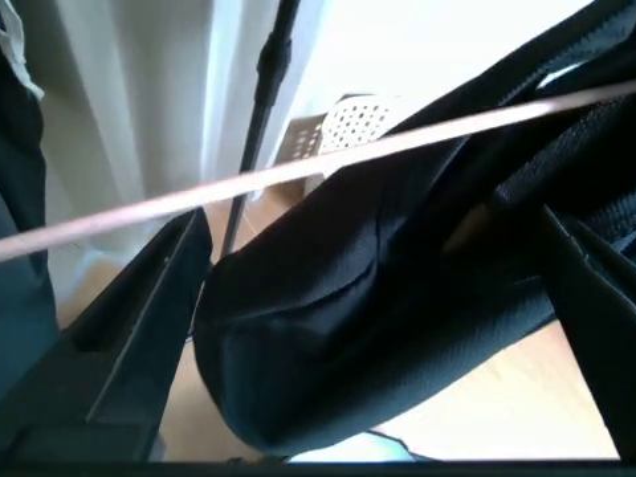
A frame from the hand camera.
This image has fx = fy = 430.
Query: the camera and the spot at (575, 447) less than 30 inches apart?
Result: nope
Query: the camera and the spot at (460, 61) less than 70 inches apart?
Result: yep
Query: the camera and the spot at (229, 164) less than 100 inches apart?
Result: yep
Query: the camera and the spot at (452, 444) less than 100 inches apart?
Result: yep
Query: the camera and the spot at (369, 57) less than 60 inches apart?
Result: yep
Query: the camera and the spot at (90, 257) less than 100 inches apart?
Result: yep
